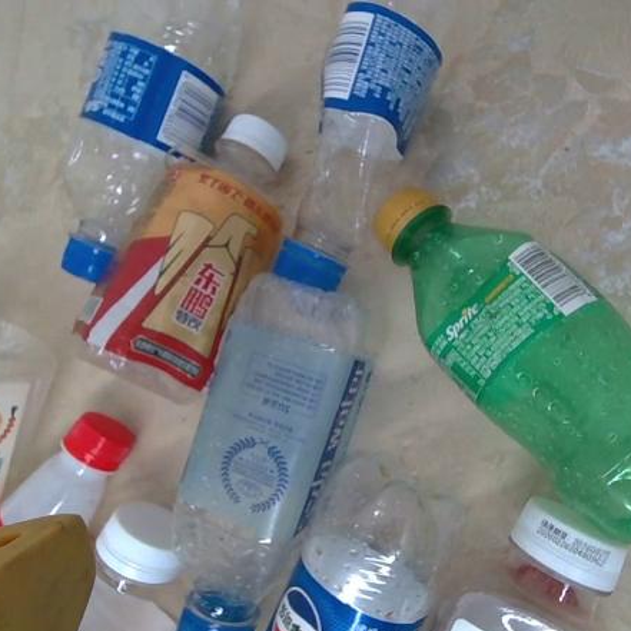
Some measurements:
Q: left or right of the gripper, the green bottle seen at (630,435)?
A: I'd say right.
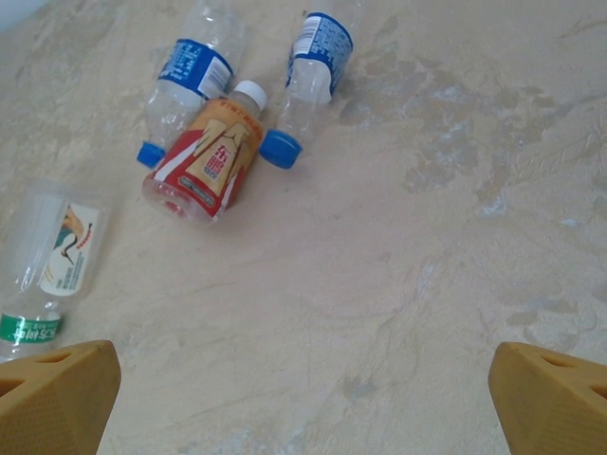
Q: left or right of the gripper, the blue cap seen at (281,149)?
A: I'd say left.
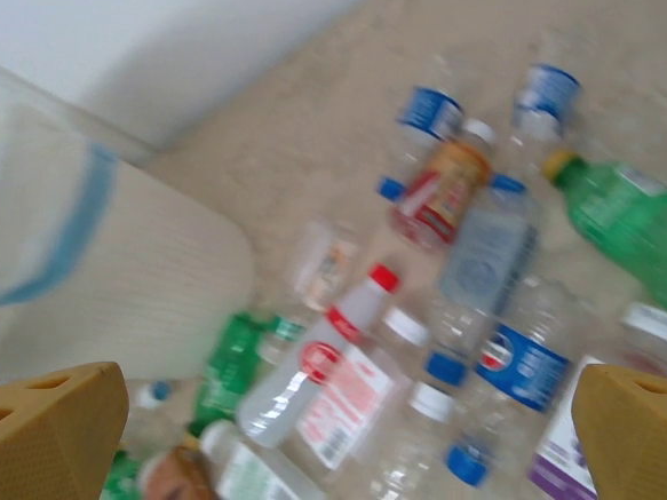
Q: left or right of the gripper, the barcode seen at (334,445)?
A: I'd say left.
